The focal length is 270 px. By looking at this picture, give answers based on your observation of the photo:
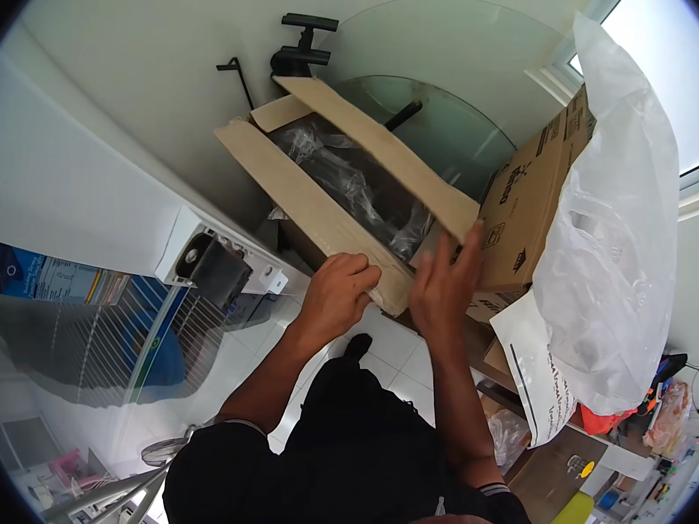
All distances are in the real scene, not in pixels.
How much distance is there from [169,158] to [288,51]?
468 millimetres

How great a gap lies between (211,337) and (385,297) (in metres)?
0.39

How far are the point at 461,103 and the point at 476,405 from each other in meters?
0.67

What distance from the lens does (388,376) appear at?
1400 mm

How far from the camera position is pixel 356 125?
1.390 feet

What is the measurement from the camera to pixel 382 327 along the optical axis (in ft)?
4.55

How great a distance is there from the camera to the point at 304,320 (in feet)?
1.21

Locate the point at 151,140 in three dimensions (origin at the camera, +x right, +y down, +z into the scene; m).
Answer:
(-0.569, -0.338, 0.552)

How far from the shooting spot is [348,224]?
1.471ft

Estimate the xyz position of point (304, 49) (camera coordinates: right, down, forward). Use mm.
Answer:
(-124, -558, 537)

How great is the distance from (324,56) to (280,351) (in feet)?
2.32

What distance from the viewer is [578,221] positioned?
0.15m

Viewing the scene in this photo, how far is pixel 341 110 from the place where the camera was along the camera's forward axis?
1.467ft

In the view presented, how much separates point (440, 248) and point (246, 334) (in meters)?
1.14

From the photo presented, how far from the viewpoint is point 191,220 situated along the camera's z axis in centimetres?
12.1

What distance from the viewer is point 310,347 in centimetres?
36.8

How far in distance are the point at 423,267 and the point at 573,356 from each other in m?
0.28

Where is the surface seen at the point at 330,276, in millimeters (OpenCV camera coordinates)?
(-25, 20, 369)
